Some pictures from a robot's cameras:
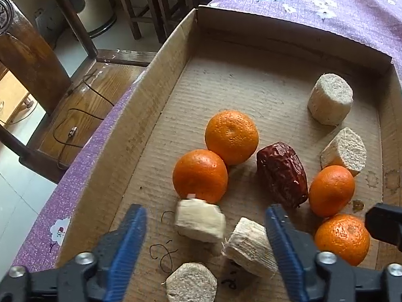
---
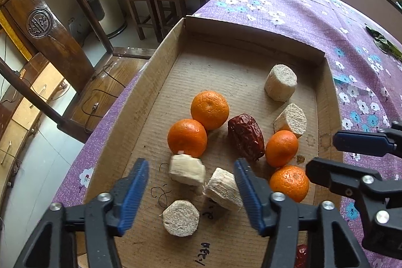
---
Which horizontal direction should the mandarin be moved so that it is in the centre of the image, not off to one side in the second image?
left
